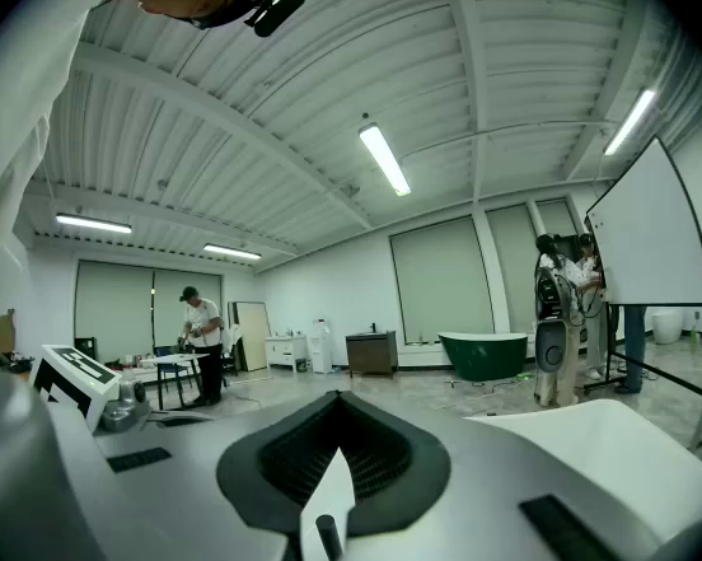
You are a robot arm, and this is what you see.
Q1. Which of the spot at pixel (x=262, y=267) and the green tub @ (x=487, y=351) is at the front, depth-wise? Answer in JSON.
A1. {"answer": "green tub @ (x=487, y=351)"}

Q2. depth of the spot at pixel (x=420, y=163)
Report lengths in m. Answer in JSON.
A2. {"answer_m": 3.85}

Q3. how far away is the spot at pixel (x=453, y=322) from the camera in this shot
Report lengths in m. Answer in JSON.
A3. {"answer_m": 4.68}

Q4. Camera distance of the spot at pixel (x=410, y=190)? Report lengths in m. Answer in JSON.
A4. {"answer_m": 3.99}

